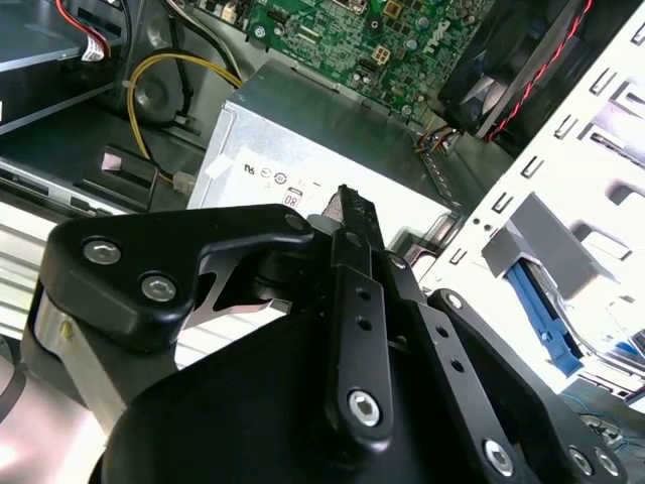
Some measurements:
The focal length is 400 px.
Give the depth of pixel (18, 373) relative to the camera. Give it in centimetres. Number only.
39
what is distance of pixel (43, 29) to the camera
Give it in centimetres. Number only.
25
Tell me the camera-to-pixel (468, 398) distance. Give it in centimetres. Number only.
7
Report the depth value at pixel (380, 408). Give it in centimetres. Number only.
7
